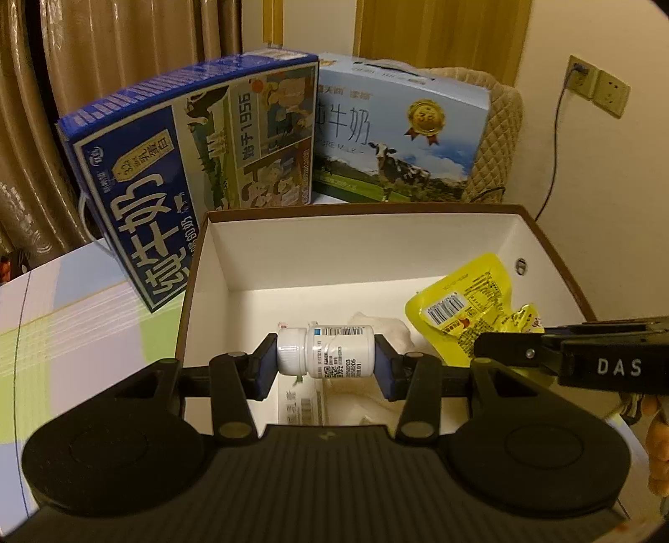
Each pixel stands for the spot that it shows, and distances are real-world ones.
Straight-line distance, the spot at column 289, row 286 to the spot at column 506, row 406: 31 cm.
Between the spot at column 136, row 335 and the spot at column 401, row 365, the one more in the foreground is the spot at column 401, row 365.
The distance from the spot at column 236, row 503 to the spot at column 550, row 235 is 91 cm.
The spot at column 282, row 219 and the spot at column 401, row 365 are 20 cm apart.
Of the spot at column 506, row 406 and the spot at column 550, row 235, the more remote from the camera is the spot at column 550, row 235.
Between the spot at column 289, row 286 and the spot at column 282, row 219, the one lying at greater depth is the spot at column 289, row 286.
